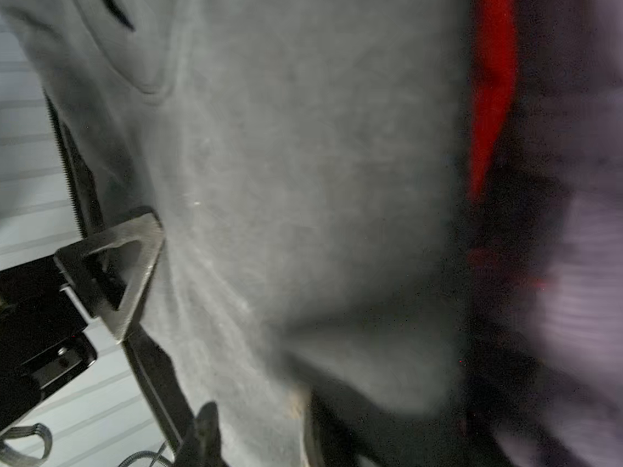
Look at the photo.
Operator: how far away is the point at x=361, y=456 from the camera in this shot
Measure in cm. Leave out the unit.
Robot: 8.5
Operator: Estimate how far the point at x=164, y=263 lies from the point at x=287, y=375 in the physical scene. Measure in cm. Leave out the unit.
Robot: 11.9
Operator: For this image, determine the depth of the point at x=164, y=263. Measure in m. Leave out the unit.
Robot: 0.190
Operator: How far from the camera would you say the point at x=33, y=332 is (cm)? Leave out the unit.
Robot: 18.5
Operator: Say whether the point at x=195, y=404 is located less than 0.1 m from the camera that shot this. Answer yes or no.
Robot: no
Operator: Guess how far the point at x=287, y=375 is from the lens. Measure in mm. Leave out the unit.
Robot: 99
